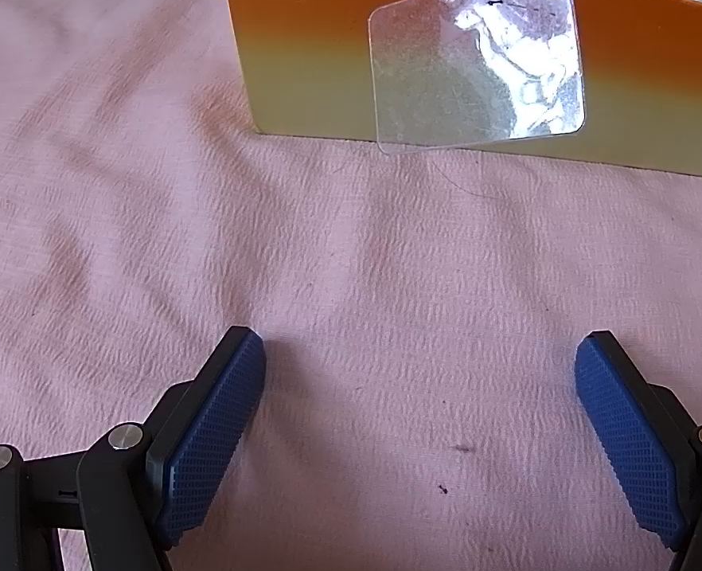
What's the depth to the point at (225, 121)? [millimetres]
Close to 156 mm.
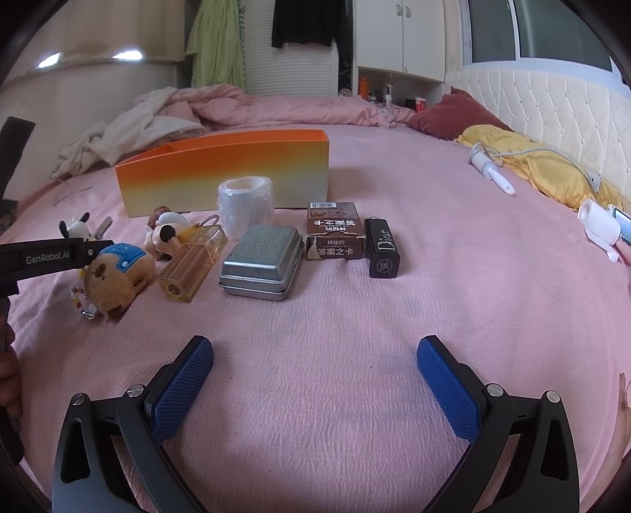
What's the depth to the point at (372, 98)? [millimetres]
Close to 1355 mm.
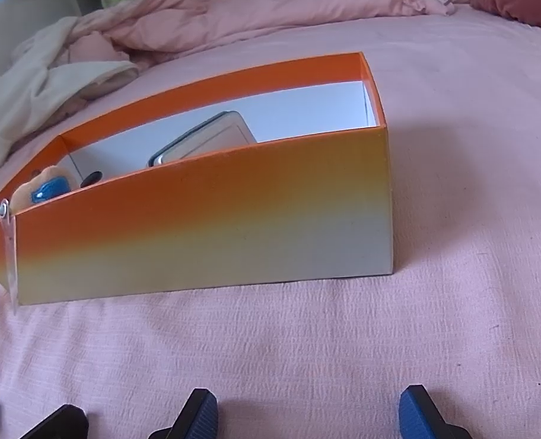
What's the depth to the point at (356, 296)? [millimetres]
Close to 134 mm.
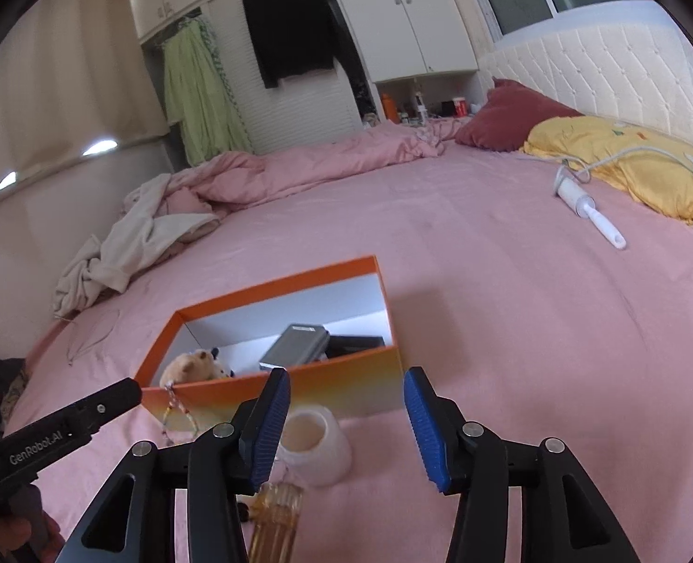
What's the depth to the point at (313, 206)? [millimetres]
Close to 748 mm.
